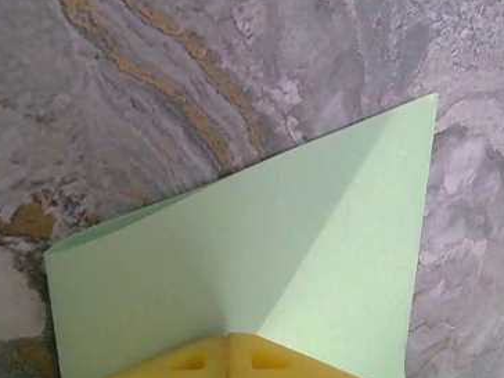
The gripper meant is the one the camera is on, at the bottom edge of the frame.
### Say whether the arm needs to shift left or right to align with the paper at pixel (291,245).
right

